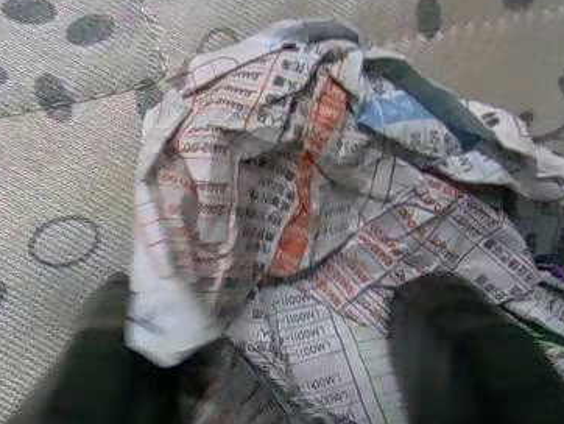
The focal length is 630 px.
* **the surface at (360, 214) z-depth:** 0.10m
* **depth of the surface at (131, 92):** 0.11m
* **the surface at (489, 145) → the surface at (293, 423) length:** 0.06m
